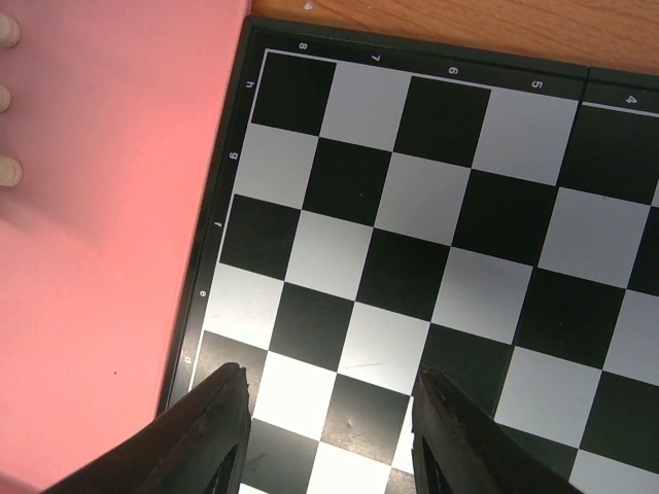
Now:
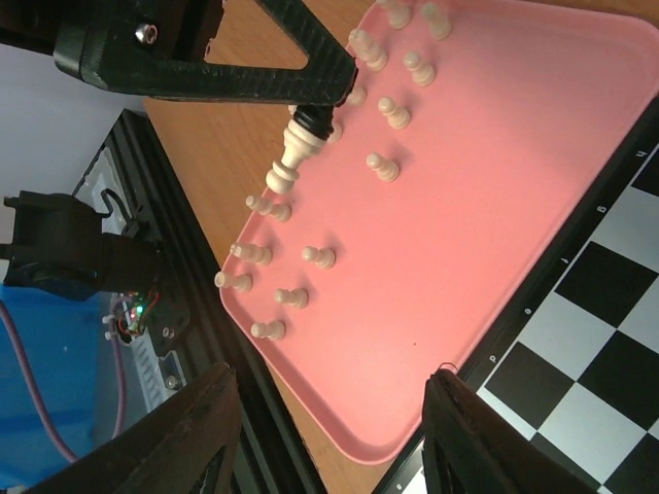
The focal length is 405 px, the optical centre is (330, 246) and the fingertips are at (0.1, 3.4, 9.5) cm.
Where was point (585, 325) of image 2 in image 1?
[257, 288]
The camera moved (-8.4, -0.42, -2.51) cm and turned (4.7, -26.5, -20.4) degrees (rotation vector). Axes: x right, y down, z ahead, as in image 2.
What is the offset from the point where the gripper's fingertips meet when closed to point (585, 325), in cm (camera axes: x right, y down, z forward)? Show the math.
Same point in image 1: (257, 288)
Lens distortion: small
Without the rotation = (257, 288) rotated by (-4.7, 26.5, 20.4) degrees = (428, 328)
Parallax in x = 428 - 585 = -157 px
Pixels from centre = 428 - 330 = 98 px
Depth = (focal length · move right - pixels from centre · move ahead) / parallax = (405 · (-8.4) - 98 · (-2.51)) / (-157) = (-3402 - (-245.98)) / (-157) = -3156.02 / (-157) = 20.1 cm
Right of the camera ≈ 12.8 cm
Down from the camera ≈ 4.0 cm
Offset = (right, down, depth) - fingertips = (12.8, 4.0, 20.1) - (0.1, 3.4, 9.5) = (12.7, 0.6, 10.6) cm
Would the fingertips close on that exact spot? no
